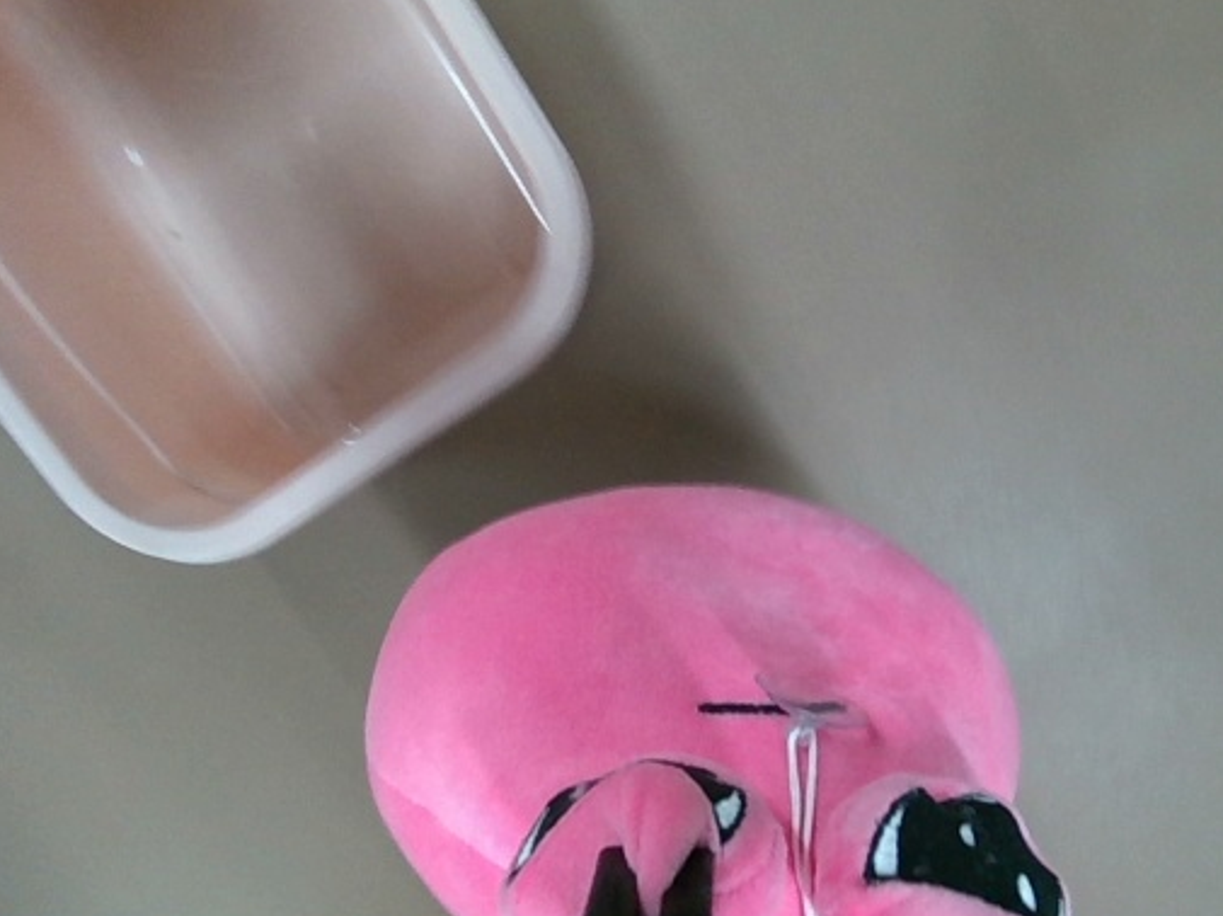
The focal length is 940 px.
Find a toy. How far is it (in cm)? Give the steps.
Location: (659, 674)
Edge pixels: (377, 674), (1012, 794)
Size in the image = sqrt((1012 - 377)^2 + (794 - 674)^2) = 646 px
Real size: about 14.6 cm
Distance from the camera = focal length * real size / size in the image = 940 * 14.6 / 646 = 21.2 cm
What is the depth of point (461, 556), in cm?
23.5
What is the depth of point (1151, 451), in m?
0.475
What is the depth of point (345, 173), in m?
0.467
